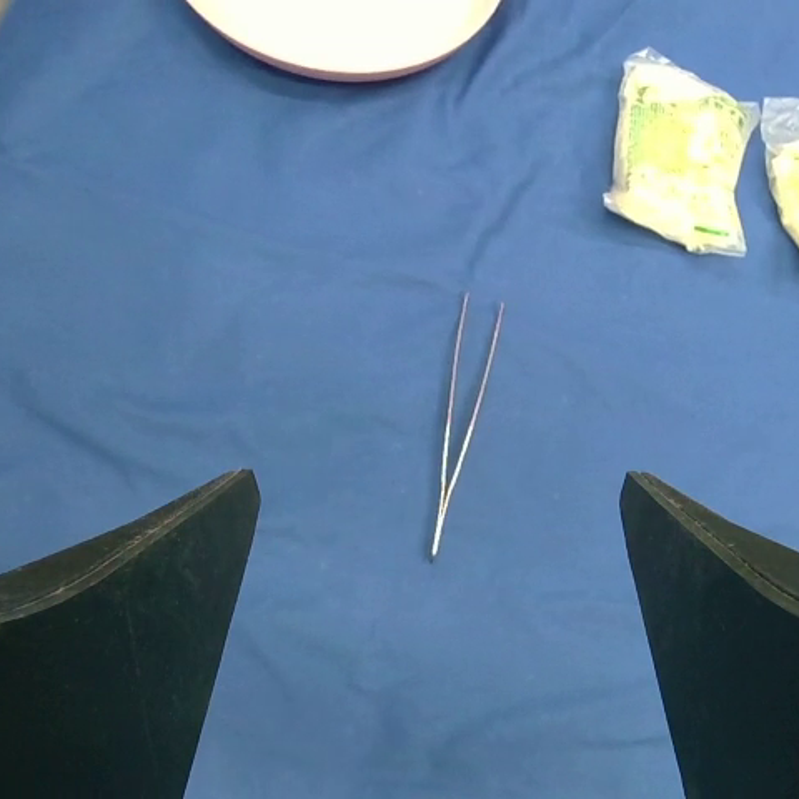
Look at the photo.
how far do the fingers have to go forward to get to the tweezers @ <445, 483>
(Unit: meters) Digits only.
0.096

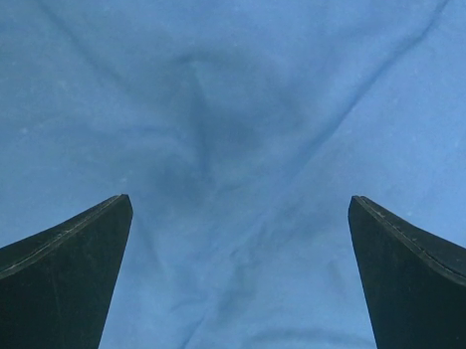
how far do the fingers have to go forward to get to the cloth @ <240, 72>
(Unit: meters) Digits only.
0.096

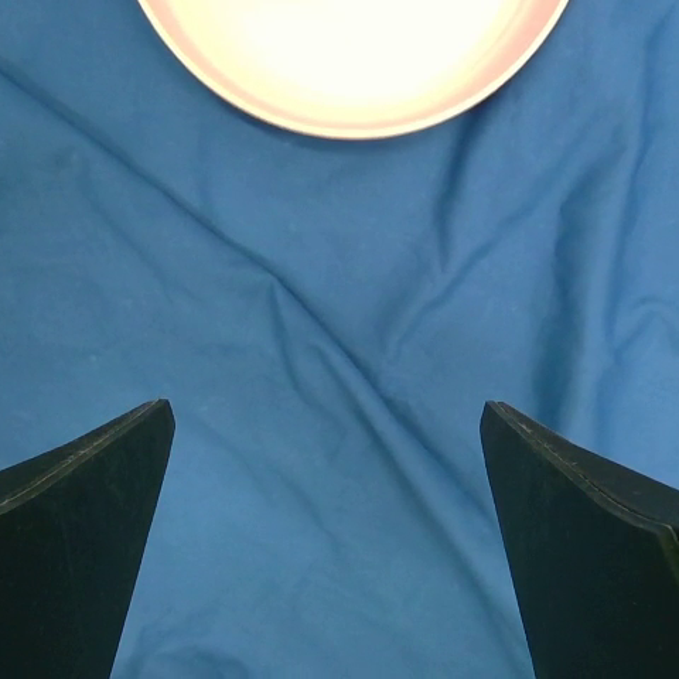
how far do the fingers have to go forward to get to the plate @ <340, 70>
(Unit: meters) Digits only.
0.184

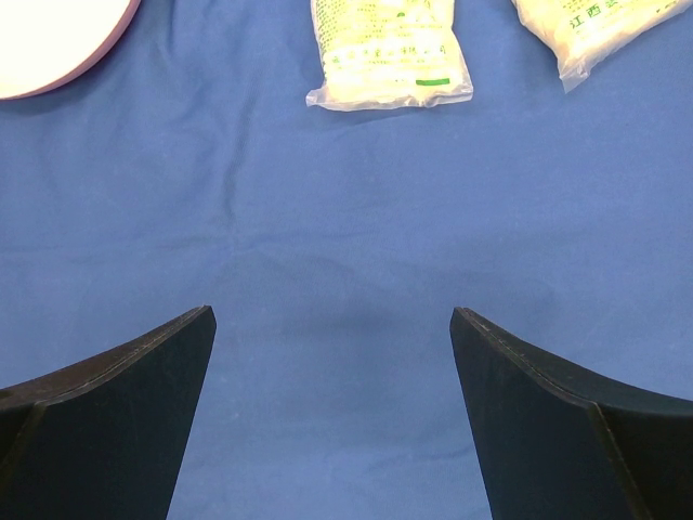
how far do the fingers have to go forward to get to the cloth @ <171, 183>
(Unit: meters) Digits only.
0.124

